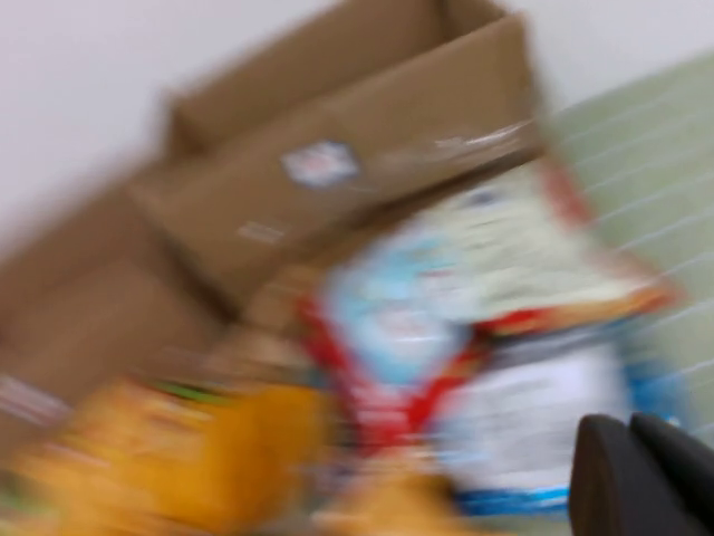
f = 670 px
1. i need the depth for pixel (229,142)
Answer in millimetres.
Maybe 627 millimetres.
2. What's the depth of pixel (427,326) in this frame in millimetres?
That's 370 millimetres.
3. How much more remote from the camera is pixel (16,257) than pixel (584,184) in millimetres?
By about 126 millimetres.
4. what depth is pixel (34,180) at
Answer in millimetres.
The depth is 683 millimetres.
